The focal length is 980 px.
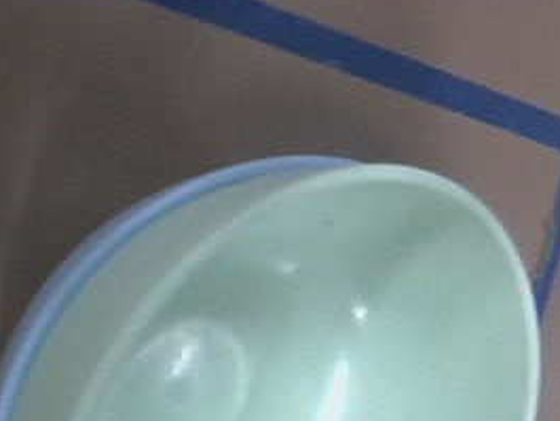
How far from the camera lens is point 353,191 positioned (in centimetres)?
22.2

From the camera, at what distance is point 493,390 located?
247 mm

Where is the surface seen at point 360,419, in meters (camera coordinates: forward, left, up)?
(0.261, -0.021, -0.056)

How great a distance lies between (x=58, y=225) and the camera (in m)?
0.24

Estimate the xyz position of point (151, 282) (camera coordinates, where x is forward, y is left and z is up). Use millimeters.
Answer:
(177, 23, -13)

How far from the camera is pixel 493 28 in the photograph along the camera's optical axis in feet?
0.97

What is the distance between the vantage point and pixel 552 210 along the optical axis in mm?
319

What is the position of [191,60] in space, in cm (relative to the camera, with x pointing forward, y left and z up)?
(25.1, 2.3, 3.8)

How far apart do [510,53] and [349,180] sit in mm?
115

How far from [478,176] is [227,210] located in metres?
0.13

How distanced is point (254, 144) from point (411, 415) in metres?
0.08

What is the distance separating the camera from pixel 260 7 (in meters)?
0.26

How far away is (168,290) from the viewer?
17.7 centimetres

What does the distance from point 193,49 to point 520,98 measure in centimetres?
10.8

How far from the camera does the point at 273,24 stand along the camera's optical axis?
26.1 centimetres

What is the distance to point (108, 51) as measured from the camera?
9.43 inches

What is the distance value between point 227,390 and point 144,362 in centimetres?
2.6

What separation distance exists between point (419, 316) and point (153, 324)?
0.218 ft
